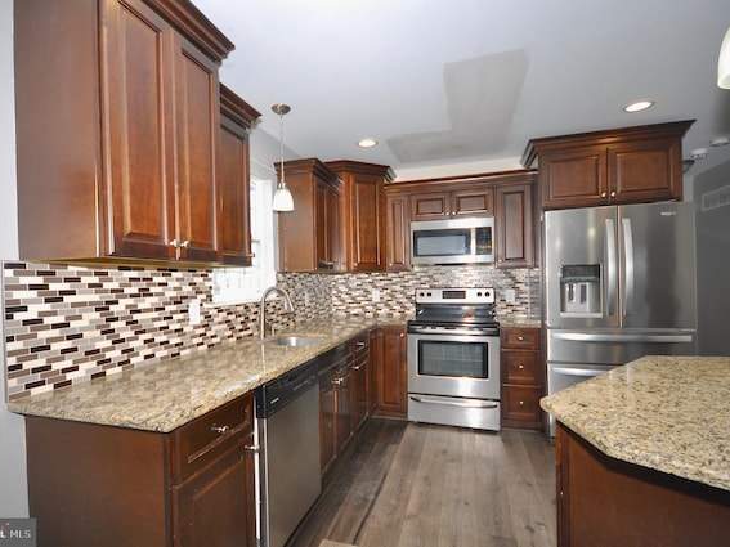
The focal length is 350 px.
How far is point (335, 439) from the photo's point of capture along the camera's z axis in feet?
7.44

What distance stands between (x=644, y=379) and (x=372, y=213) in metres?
2.57

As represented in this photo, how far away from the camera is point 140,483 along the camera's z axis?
3.51 feet

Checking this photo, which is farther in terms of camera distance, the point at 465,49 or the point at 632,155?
the point at 632,155

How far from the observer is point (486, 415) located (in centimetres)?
299

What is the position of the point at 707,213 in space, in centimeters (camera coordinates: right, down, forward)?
(389, -69, 403)

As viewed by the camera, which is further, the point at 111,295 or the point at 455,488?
the point at 455,488

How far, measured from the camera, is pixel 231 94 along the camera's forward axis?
183 cm

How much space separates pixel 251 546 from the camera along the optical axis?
142 cm

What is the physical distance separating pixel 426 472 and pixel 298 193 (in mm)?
2324

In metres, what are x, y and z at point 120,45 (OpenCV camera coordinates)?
(-0.82, -0.76, 1.15)

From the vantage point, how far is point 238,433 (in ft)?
4.46

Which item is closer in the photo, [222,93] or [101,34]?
[101,34]

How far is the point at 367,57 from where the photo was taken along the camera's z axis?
1.78 m

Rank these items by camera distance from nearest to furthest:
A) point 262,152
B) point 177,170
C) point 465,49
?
point 177,170
point 465,49
point 262,152

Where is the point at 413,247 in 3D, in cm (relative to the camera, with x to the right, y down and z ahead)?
(49, -26, 353)

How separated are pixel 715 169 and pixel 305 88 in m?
4.56

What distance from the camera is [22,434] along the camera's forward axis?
3.94ft

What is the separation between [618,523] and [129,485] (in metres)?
1.45

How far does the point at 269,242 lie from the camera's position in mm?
2828

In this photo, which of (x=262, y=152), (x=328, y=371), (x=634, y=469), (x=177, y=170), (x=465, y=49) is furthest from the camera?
(x=262, y=152)

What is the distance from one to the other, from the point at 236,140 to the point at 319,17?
795 millimetres

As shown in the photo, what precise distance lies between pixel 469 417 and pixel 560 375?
0.82 metres
